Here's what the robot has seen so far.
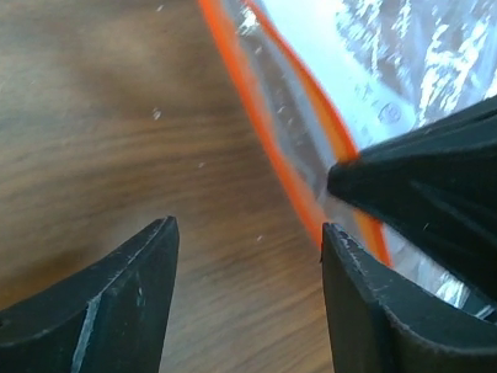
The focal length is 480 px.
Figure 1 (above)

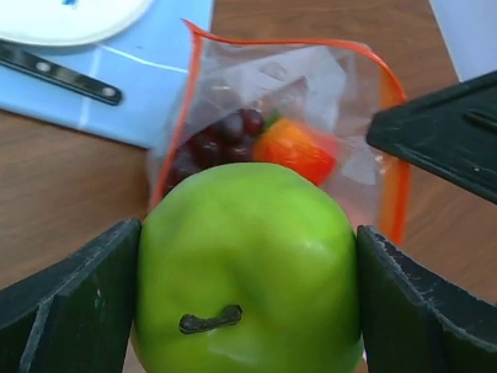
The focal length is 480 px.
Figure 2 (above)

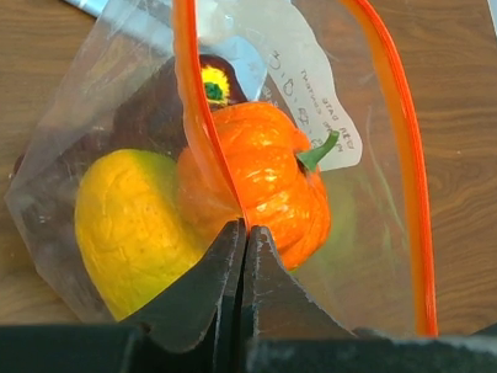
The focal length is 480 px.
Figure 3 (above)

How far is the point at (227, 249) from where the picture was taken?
Around 0.12 m.
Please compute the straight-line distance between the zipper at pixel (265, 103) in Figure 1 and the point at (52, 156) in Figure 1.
I'd say 0.08 m.
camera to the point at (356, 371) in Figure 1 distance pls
Close to 0.09 m.
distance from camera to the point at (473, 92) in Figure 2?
It's about 0.16 m away.
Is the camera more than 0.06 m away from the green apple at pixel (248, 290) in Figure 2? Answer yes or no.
yes
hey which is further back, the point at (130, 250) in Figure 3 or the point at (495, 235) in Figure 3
My answer is the point at (495, 235) in Figure 3.
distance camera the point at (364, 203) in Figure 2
Its depth is about 0.20 m.
